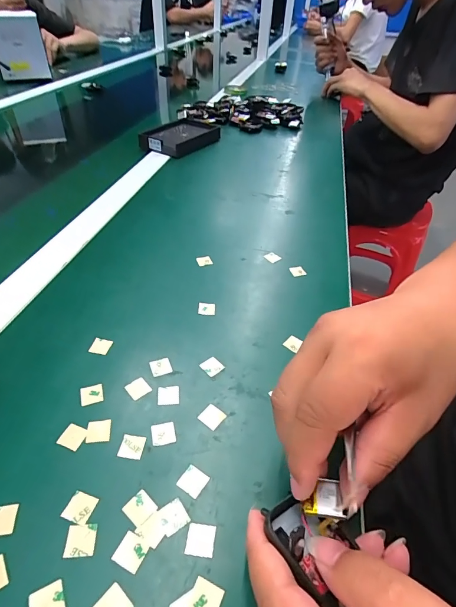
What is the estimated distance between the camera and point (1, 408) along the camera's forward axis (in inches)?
9.84

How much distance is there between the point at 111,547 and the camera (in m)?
0.195

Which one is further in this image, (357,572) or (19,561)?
(19,561)

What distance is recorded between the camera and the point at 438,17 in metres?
0.817

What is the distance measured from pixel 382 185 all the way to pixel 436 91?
0.884ft

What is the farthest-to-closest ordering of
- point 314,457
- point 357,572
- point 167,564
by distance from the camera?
point 167,564, point 314,457, point 357,572

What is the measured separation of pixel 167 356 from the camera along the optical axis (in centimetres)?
29.3

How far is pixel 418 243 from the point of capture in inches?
46.29

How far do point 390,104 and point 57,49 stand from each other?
108.9 cm

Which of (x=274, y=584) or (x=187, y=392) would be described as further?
(x=187, y=392)

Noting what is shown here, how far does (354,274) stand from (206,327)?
1427mm

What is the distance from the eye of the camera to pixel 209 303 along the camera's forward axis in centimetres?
34.6

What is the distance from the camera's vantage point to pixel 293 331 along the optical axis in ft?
1.067

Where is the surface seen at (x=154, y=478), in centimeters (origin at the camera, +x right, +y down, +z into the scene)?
(-4.6, 11.0, 22.2)

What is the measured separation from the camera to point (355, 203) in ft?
3.499

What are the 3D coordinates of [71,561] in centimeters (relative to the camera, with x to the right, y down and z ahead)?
(-8.4, 13.8, 18.9)

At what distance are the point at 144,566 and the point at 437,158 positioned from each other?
1.066 metres

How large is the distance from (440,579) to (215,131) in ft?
2.342

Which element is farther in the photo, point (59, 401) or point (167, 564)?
point (59, 401)

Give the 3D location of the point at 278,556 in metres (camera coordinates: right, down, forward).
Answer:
(0.023, 0.113, 0.158)

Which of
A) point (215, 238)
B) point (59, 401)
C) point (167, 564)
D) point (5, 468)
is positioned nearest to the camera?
point (167, 564)

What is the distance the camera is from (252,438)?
24.6cm

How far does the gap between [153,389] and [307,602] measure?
167 millimetres
